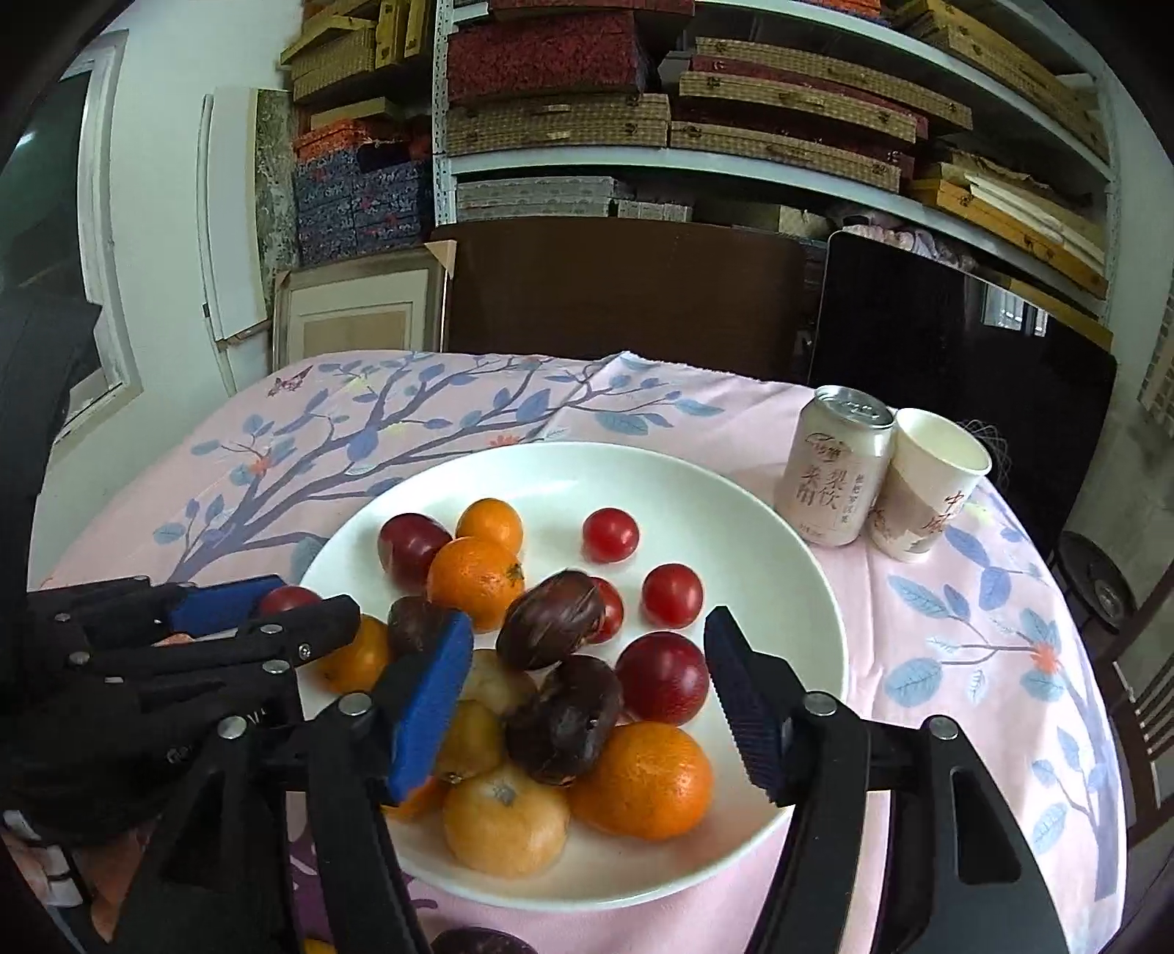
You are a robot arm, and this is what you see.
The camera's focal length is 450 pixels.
Q1. If the image were flipped top to bottom before planning, on which side, right or left, would the paper cup appear? Return JSON.
A1. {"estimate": "right"}

Q2. Which direction, left or right, is a sideways-moving arm going if it passes over the red tomato @ column 609, row 531 before the paper cup? Return JSON.
A2. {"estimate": "right"}

